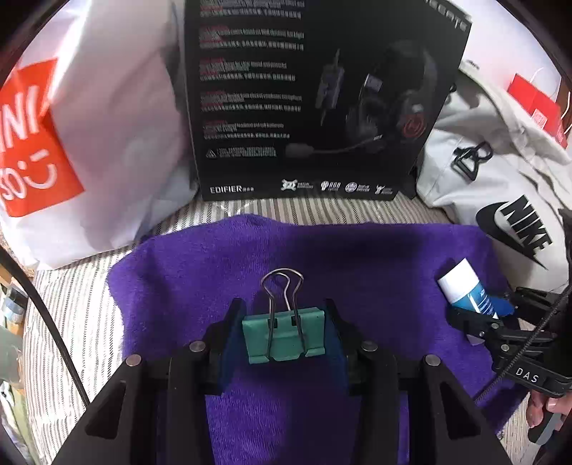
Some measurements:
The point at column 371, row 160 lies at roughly 7.0 inches from the camera.
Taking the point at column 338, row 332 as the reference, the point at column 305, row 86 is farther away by 1.4 inches.
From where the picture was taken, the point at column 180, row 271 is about 5.1 inches away.
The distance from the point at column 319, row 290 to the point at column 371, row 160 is 4.9 inches.
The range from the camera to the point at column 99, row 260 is 5.9 inches.
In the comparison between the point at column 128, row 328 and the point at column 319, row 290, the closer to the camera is the point at column 128, row 328.
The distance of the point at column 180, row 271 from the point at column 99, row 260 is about 4.1 inches.
